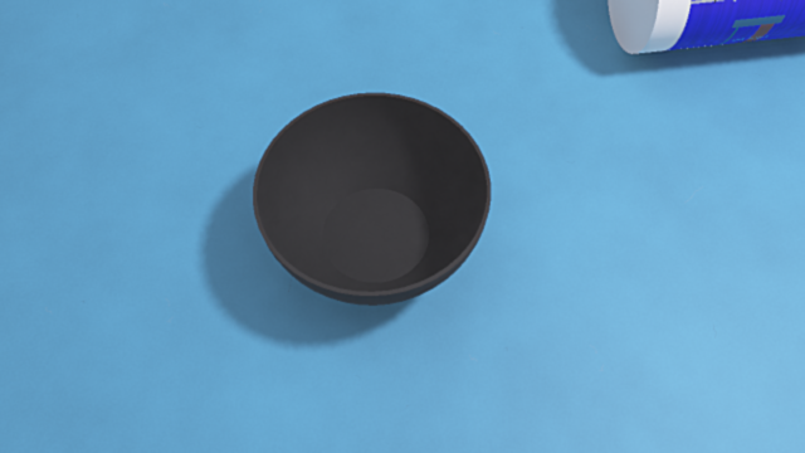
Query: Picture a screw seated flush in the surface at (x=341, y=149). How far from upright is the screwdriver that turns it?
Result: 56°
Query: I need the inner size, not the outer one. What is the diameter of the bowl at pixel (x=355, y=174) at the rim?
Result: 90 mm
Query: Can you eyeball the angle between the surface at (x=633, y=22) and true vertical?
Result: 0°
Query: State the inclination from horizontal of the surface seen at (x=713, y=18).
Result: 78°
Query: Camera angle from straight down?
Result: 29°
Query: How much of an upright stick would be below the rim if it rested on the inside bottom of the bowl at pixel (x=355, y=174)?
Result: 40 mm
